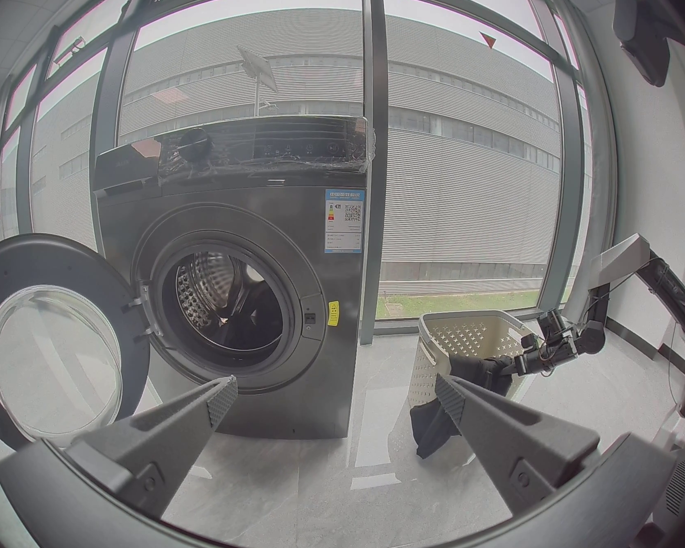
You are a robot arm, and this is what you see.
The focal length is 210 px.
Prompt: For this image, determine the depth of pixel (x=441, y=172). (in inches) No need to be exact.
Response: 37 in.

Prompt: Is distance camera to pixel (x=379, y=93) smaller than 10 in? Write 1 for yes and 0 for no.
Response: 0

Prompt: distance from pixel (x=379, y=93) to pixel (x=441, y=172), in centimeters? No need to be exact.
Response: 47 cm.

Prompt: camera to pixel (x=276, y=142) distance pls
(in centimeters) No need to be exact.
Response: 30 cm.

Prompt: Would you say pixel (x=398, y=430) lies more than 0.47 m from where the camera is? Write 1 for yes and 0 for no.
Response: 1

